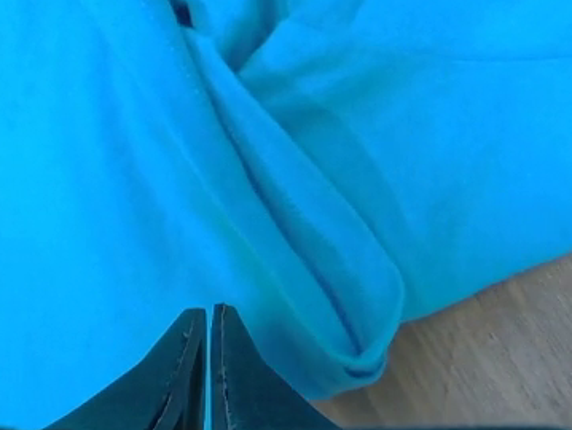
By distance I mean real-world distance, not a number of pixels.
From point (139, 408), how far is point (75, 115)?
108 millimetres

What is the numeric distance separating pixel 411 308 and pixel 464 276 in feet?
0.052

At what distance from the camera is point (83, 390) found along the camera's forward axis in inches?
7.11

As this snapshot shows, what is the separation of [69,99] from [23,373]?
0.084 meters

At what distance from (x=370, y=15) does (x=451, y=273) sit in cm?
6.9

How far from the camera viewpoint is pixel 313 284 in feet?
0.534

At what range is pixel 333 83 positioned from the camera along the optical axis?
0.529 ft

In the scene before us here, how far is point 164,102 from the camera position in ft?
0.528

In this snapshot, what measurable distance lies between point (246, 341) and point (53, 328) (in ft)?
0.295

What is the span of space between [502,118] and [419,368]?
7.1cm

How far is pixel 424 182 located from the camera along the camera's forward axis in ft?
0.542

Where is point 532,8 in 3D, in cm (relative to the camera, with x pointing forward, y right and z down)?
(15.6, 5.8, -4.9)

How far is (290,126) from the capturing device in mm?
165

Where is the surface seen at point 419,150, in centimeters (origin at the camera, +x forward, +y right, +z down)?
(16.4, 3.4, -1.6)

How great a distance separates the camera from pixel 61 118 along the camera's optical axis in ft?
0.560

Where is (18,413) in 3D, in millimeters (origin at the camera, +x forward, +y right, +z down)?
(185, -82, 61)

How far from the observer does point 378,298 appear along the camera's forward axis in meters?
0.162

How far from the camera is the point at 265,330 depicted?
16.8 cm
